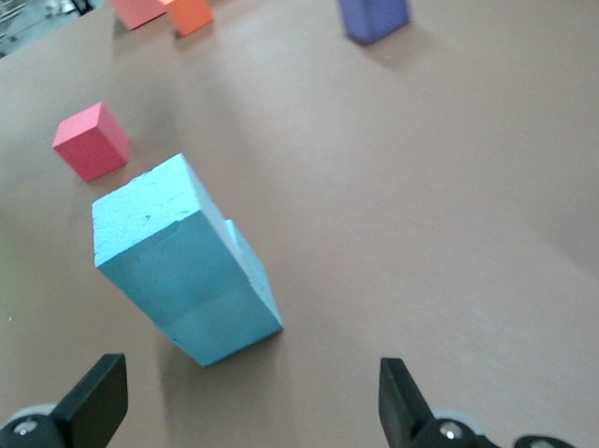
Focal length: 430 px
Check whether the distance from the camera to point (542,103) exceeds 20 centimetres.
yes
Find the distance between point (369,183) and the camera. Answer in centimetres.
Roughly 35.3 centimetres.
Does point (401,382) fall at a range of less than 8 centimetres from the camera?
no
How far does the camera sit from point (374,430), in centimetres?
Somewhere near 23.3 centimetres.
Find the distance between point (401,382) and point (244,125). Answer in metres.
0.392 metres
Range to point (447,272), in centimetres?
Estimated at 27.8 centimetres.
